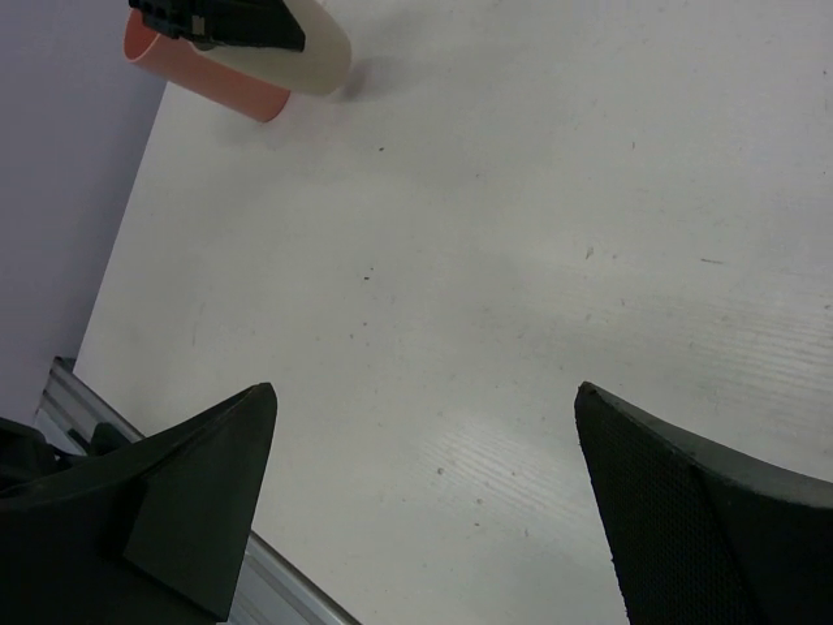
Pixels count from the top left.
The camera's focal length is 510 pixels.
In 3D, how far are the fingertips from the tan cup near 322,55? A rough figure will do. Tell me briefly.
=> Looks like 314 mm.
